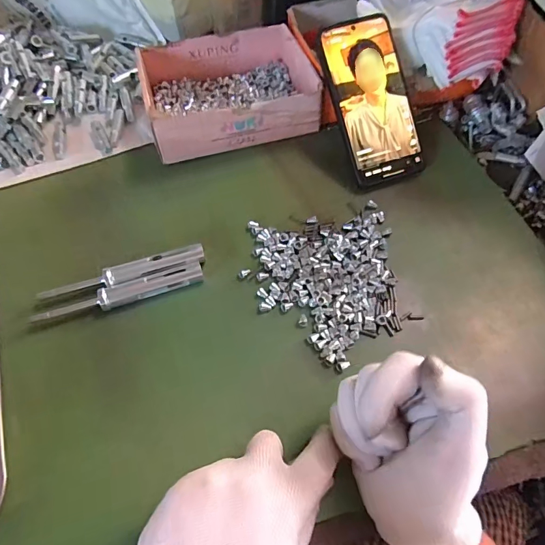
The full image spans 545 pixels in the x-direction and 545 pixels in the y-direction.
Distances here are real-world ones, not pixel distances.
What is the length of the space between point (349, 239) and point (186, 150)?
0.188 m

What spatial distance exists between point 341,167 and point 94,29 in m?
0.390

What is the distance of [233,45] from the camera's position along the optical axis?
0.464m

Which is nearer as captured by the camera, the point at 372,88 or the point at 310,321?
the point at 310,321

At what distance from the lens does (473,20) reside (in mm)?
357

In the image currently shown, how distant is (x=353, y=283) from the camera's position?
0.350 metres

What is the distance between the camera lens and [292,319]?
339 mm

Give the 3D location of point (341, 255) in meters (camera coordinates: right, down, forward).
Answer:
(0.062, -0.016, 0.364)

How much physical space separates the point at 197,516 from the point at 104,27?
582mm

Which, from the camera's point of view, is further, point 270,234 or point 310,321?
point 270,234

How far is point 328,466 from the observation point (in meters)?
0.247

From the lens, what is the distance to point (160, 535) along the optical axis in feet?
0.677

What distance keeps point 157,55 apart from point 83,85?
0.318ft

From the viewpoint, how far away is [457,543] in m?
0.214

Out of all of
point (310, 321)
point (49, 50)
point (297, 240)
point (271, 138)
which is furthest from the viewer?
point (49, 50)

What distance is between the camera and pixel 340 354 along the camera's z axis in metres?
0.321

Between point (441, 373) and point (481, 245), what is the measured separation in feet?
0.681

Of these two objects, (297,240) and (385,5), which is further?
(385,5)

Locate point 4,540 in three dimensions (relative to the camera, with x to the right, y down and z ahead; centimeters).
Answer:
(-17.3, 17.3, 25.9)

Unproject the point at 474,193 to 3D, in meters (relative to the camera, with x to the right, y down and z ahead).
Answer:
(0.198, -0.078, 0.393)

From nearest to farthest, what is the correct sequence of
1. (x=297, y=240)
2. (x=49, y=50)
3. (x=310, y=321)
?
(x=310, y=321) < (x=297, y=240) < (x=49, y=50)

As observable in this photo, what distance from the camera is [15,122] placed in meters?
0.436

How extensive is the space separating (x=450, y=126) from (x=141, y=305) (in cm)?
38.0
